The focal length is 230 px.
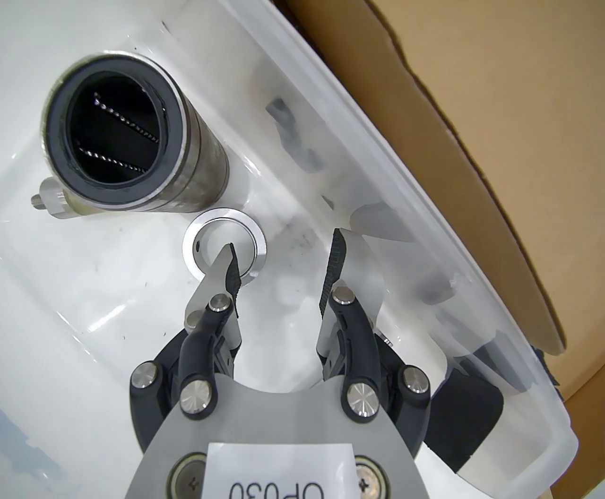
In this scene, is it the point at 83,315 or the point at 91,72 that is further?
the point at 83,315

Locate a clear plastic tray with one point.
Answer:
(378,141)

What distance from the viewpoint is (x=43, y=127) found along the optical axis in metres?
0.07

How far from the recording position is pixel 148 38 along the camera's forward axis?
0.430 feet

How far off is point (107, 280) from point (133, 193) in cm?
10.7

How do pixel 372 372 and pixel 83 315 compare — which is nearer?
pixel 372 372

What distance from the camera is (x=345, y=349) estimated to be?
0.07 m

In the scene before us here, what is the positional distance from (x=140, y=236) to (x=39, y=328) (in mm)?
103

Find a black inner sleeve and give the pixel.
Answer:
(128, 150)

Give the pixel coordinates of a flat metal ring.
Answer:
(257, 234)

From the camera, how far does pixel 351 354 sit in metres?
0.07

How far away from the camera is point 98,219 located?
0.14m

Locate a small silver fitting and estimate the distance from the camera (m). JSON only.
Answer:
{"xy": [48, 198], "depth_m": 0.121}

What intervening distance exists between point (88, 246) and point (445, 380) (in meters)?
0.23

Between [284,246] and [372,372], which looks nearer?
[372,372]

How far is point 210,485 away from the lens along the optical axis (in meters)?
0.05

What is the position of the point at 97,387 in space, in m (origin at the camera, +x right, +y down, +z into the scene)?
(-0.138, 0.103, 0.161)

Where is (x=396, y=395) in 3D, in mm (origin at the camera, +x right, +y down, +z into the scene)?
(32, 44, 65)

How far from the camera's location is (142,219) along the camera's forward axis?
0.15m

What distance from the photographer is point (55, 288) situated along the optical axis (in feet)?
0.49

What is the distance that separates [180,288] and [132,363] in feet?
0.22
